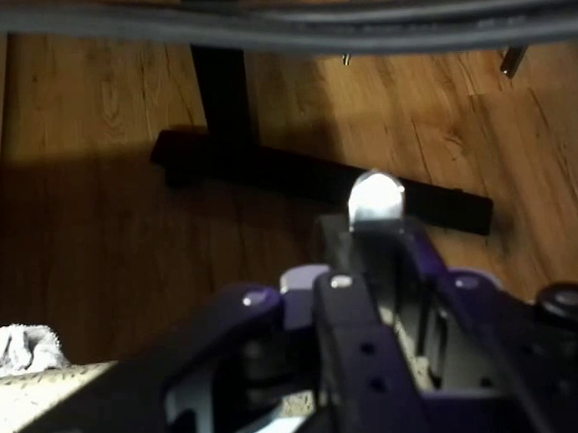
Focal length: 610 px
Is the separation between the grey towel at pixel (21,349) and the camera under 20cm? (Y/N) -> N.
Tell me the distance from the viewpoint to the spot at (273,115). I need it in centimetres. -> The camera is 132.9cm from the spot at (273,115).
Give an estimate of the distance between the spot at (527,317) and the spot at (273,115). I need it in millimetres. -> Estimated: 1237mm.
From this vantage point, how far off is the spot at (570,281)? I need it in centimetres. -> Estimated at 117.4cm.
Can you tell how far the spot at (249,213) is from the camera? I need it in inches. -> The spot at (249,213) sits about 48.4in away.
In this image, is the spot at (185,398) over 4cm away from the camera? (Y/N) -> Y.
